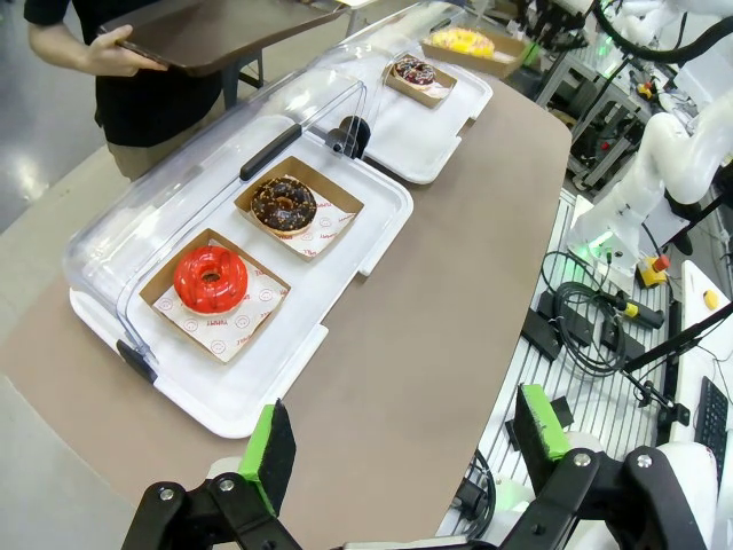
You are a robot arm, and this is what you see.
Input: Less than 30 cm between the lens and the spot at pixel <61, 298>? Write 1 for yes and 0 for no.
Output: 0
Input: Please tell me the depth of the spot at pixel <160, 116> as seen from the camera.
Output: Approximately 66.4 cm
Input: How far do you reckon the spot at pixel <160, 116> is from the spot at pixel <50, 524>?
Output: Approximately 127.2 cm
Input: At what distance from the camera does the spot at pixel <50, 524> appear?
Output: Approximately 87.9 cm
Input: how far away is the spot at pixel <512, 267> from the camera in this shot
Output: Approximately 66.6 cm
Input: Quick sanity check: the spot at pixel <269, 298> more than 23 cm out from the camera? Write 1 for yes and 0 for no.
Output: 1
